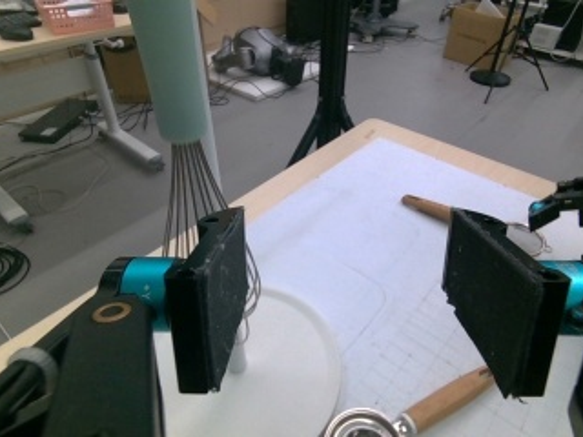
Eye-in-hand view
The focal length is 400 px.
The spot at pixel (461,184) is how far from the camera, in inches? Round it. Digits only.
26

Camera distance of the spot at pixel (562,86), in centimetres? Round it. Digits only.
255

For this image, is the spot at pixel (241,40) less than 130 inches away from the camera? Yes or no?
Yes

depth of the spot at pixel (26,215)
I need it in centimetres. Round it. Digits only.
148

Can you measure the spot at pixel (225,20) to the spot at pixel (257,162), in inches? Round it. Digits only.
60

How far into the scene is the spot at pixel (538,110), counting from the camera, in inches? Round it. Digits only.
90

